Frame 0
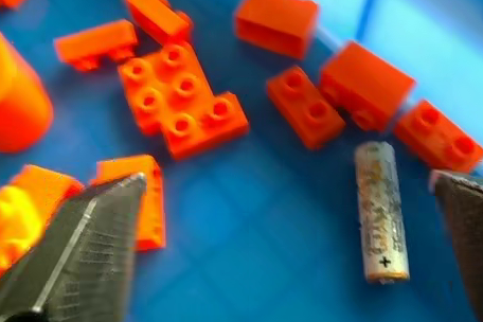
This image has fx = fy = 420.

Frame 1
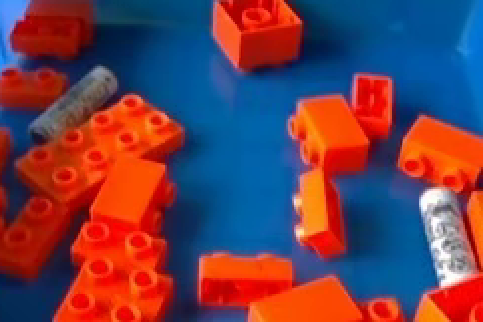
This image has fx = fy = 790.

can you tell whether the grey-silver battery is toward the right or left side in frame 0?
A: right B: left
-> A: right
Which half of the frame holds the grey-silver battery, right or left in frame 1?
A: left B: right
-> A: left
